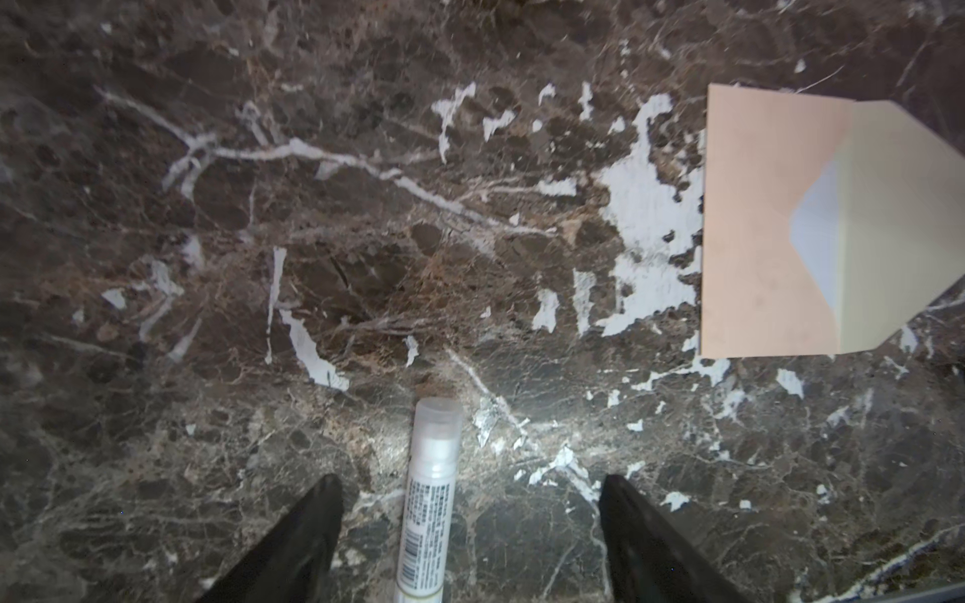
To remove the letter from the shot by discarding one half, left or right, which half goes?
Answer: Right.
Relative to the letter, is the camera's pointing error a rightward one?
Answer: No.
